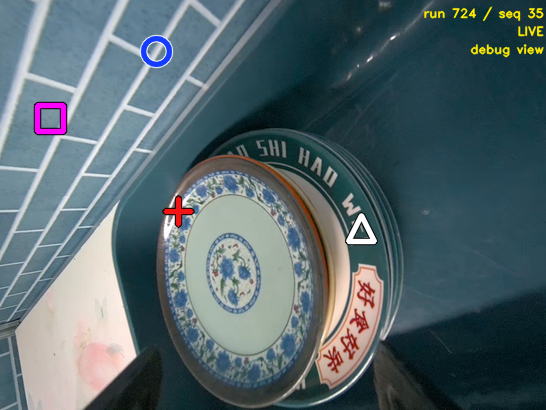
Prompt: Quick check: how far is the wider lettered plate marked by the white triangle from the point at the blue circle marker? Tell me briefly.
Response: Around 24.2 cm.

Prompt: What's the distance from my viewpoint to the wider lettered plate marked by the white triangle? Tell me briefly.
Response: Somewhere near 14.3 cm.

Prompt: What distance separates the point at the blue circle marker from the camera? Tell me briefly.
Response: About 24.0 cm from the camera.

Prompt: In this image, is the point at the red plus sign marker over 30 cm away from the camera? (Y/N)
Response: N

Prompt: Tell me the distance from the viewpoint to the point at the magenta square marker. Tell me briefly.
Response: About 24.4 cm.

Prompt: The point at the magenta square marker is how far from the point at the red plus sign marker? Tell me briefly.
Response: Estimated: 17.4 cm.

